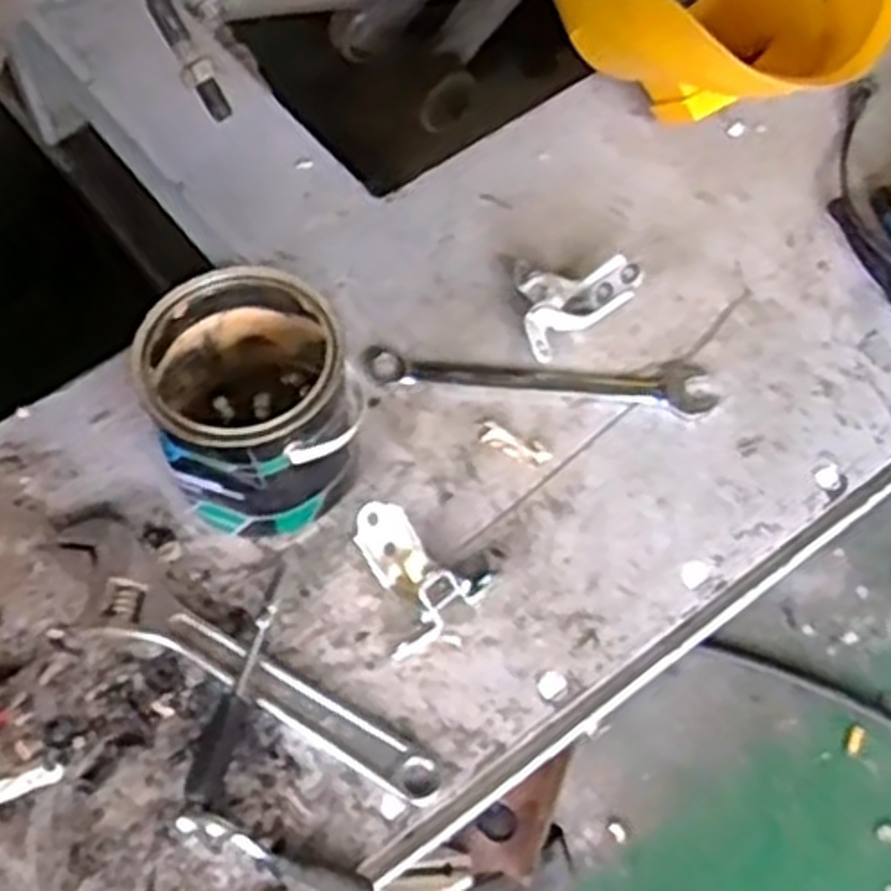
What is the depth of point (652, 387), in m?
0.99
